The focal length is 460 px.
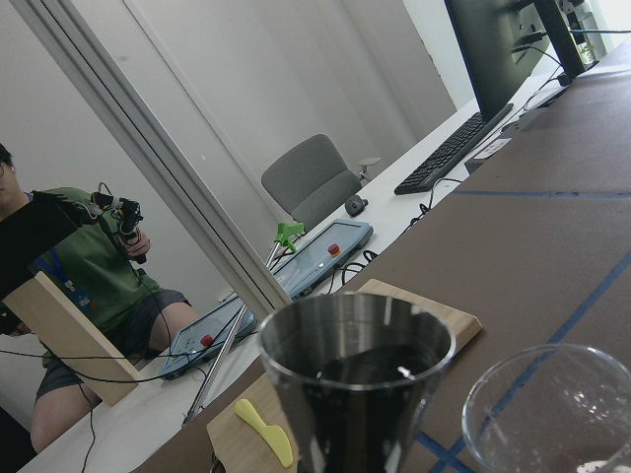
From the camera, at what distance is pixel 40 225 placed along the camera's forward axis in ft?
3.73

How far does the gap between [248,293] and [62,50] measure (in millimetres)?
413

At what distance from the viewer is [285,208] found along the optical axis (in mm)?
2386

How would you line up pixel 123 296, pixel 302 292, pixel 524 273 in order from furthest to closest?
1. pixel 123 296
2. pixel 302 292
3. pixel 524 273

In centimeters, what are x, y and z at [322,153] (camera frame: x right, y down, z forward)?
(3.7, -46.1, 246.0)

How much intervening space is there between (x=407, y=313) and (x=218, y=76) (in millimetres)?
2632

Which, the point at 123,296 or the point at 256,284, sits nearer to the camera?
the point at 256,284

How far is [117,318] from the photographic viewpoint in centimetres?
157.3

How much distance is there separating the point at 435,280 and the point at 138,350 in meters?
1.20

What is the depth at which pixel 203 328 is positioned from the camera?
1.24m

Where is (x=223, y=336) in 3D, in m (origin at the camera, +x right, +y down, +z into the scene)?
(-0.224, 0.236, 1.108)

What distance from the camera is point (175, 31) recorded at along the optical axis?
2.50 meters

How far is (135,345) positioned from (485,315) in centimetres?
130.4

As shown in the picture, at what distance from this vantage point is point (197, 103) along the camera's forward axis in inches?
101.00

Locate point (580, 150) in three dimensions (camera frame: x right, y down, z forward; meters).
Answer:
(0.420, -0.141, 0.728)

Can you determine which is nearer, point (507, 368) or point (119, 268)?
point (507, 368)

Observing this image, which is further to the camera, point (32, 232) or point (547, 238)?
point (32, 232)

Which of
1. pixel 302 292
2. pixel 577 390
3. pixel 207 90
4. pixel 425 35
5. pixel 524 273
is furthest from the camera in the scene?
pixel 207 90

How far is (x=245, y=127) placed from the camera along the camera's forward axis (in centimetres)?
269.5

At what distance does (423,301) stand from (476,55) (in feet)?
1.98

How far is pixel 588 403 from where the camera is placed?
0.19 metres

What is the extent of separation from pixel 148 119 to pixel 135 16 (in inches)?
85.18

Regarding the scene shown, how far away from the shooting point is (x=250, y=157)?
272.3cm
